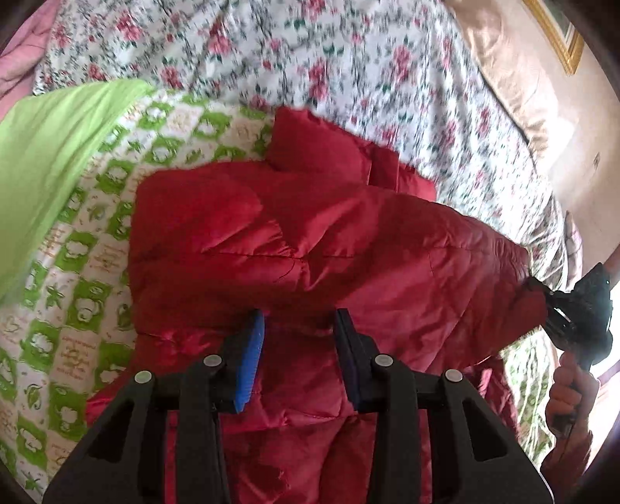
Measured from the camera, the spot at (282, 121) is 24.5 cm away.
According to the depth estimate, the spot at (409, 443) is 4.1 cm from the camera.
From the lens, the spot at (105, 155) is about 19.1 cm away.
